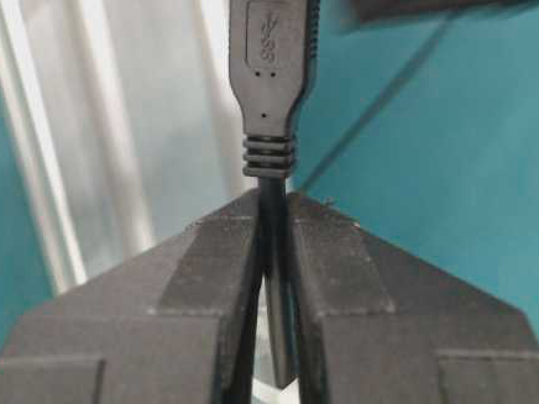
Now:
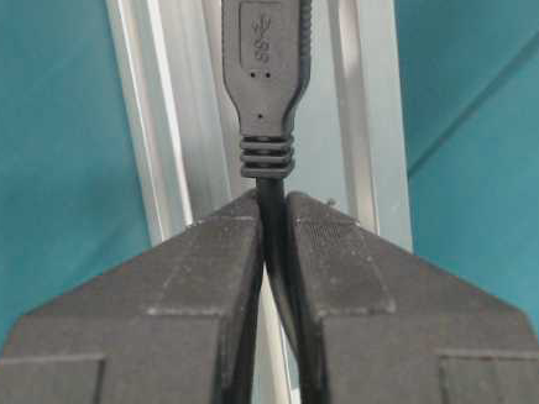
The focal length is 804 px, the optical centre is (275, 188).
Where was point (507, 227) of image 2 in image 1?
[410, 233]
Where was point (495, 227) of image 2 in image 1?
[397, 233]
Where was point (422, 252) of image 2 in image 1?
hidden
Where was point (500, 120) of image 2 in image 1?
[394, 130]
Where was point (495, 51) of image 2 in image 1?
[383, 64]
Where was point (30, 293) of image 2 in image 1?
out of view
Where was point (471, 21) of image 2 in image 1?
[357, 36]
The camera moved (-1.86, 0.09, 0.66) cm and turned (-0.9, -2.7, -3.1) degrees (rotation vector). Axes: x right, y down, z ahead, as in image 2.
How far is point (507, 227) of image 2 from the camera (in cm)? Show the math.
Same point in image 1: (410, 233)
Lens distortion: small
With the camera's turn undone = (410, 233) rotated by (0.9, 2.7, 3.1) degrees = (447, 229)
Disparity in x = 447 - 507 = -60 px
Pixels from centre = 447 - 275 = 172 px
Depth = (focal length * move right - pixels from centre * move ahead) / disparity = (804 * (-1.86) - 172 * 0.66) / (-60) = (-1495.44 - 113.52) / (-60) = -1608.96 / (-60) = 26.8 cm
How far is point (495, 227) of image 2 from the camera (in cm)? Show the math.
Same point in image 1: (397, 233)
Lens distortion: small
With the camera's turn undone = (397, 233) rotated by (0.9, 2.7, 3.1) degrees = (434, 228)
Disparity in x = 434 - 495 = -61 px
Pixels from centre = 434 - 275 = 159 px
Depth = (focal length * move right - pixels from centre * move ahead) / disparity = (804 * (-1.86) - 159 * 0.66) / (-61) = (-1495.44 - 104.94) / (-61) = -1600.38 / (-61) = 26.2 cm
